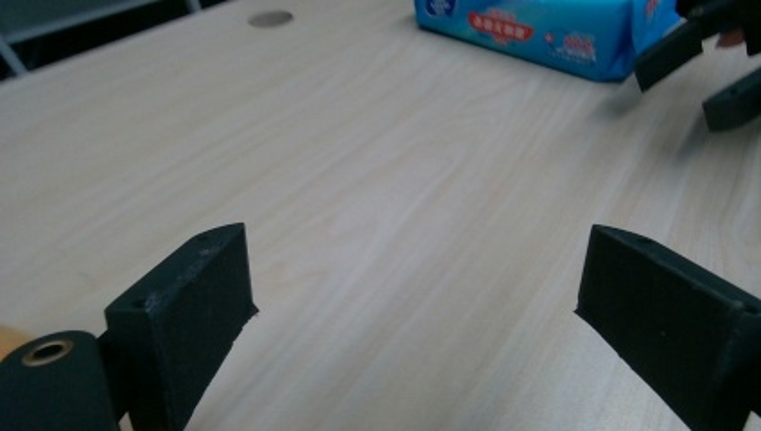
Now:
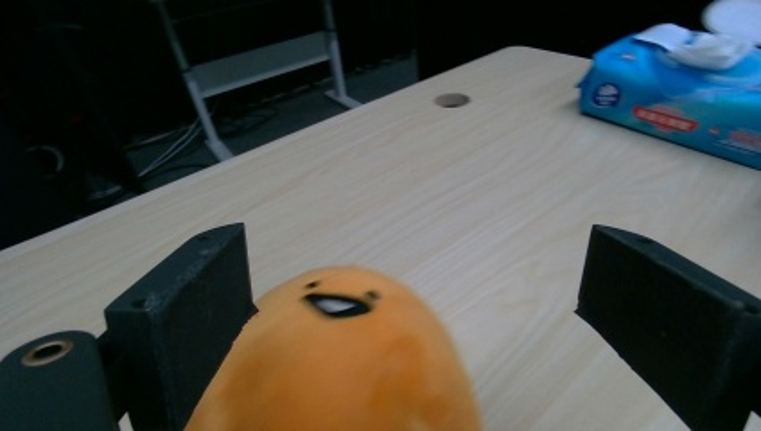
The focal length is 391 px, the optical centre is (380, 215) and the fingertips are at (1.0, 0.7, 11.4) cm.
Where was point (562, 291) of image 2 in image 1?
[358, 257]
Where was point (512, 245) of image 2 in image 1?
[306, 197]
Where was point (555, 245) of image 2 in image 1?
[361, 192]
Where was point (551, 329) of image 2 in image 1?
[337, 311]
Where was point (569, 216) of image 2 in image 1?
[386, 151]
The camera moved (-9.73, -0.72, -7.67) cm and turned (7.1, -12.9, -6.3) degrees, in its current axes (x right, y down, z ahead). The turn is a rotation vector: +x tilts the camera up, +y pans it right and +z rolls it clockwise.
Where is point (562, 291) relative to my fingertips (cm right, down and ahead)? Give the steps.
Match in image 1: (358, 257)
Lens distortion: small
Without the rotation = (358, 257) rotated by (-7.1, 12.9, 6.3) degrees = (440, 310)
Parallax in x = 440 - 562 = -122 px
Pixels from centre = 440 - 380 = 60 px
Depth = (focal length · move right - pixels from centre · move ahead) / parallax = (391 · (-9.73) - 60 · (-7.67)) / (-122) = (-3804.43 - (-460.2)) / (-122) = -3344.23 / (-122) = 27.4 cm
Right of the camera = (x - centre x) · depth / focal length = (562 - 380) · 27.4 / 391 = 12.8 cm
Down from the camera = (y - centre y) · depth / focal length = (291 - 215) · 27.4 / 391 = 5.3 cm
From the fingertips = (right, down, depth) - fingertips = (12.8, 5.3, 27.4) - (1.0, 0.7, 11.4) = (11.8, 4.6, 16.0) cm
Between the fingers? no
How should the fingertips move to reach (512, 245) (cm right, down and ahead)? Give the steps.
Match in image 1: (306, 197)
Lens distortion: small
Without the rotation = (306, 197) rotated by (-7.1, 12.9, 6.3) degrees = (395, 242)
Parallax in x = 395 - 512 = -117 px
Pixels from centre = 395 - 380 = 15 px
Depth = (focal length · move right - pixels from centre · move ahead) / parallax = (391 · (-9.73) - 15 · (-7.67)) / (-117) = (-3804.43 - (-115.05)) / (-117) = -3689.38 / (-117) = 31.5 cm
Right of the camera = (x - centre x) · depth / focal length = (512 - 380) · 31.5 / 391 = 10.6 cm
Down from the camera = (y - centre y) · depth / focal length = (245 - 215) · 31.5 / 391 = 2.4 cm
From the fingertips = (right, down, depth) - fingertips = (10.6, 2.4, 31.5) - (1.0, 0.7, 11.4) = (9.6, 1.7, 20.1) cm
Between the fingers? no
